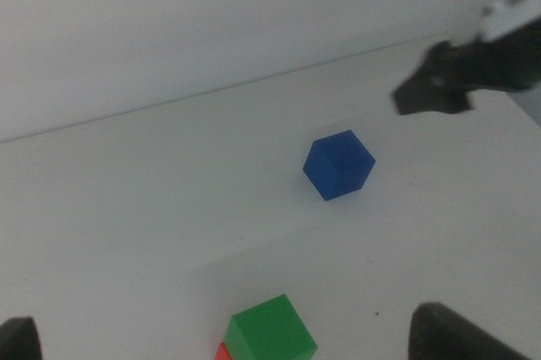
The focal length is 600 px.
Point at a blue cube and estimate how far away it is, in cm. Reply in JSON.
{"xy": [339, 161], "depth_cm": 64.6}
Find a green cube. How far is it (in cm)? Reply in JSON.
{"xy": [269, 342], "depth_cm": 45.7}
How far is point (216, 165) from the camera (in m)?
0.728
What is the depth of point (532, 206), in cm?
71.1
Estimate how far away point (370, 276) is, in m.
0.639
